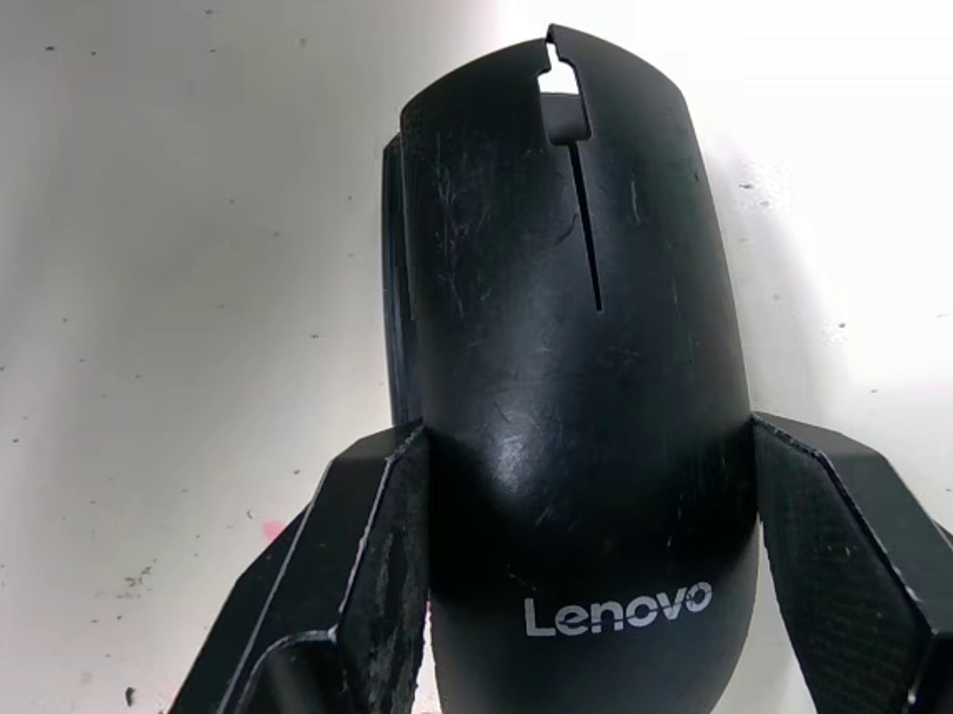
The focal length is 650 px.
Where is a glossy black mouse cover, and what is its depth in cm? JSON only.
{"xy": [578, 370], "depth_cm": 8.8}
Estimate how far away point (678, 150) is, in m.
0.107
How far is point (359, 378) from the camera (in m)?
0.145
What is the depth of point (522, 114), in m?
0.099
